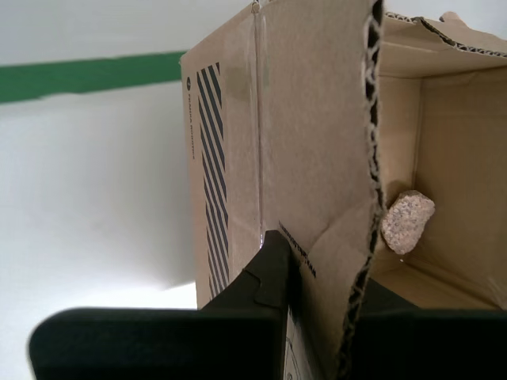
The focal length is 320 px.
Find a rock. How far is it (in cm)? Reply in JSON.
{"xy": [402, 226], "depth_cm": 31.0}
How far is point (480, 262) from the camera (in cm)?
28.5
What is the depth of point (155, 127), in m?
0.208
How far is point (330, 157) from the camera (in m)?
0.072
